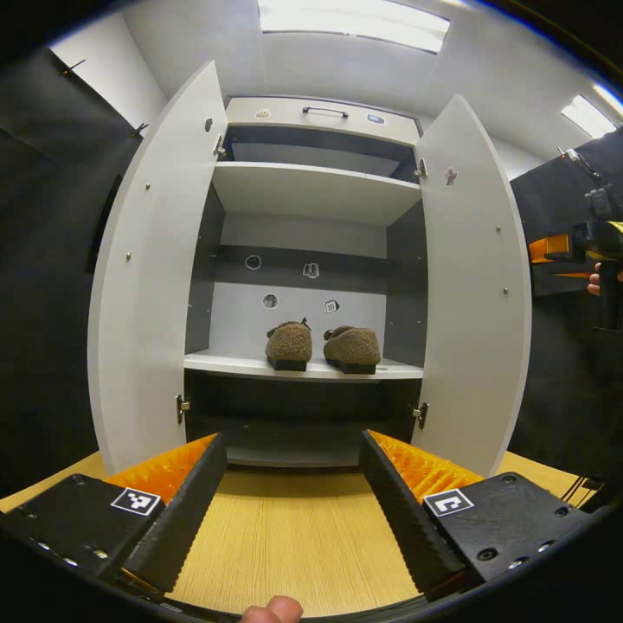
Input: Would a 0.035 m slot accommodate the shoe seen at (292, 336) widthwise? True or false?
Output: False.
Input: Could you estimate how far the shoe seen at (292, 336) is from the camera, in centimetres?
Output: 42.8 cm.
